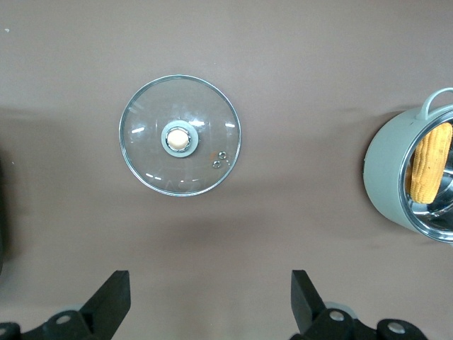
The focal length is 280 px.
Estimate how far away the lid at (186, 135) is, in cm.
54.8
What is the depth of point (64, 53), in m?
0.510
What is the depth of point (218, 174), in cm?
56.6
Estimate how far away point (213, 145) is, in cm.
55.5
